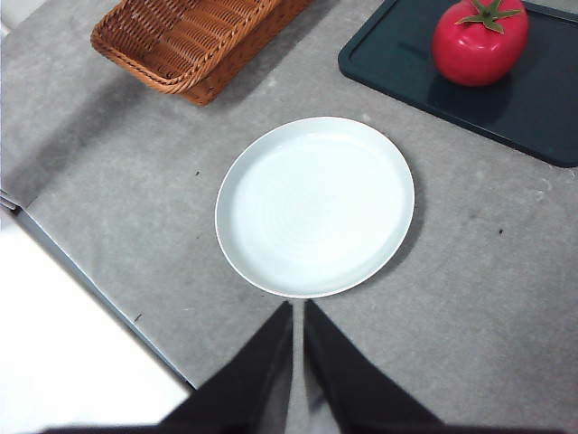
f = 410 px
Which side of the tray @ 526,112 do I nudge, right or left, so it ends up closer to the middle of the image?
Right
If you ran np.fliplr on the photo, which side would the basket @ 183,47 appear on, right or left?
Right
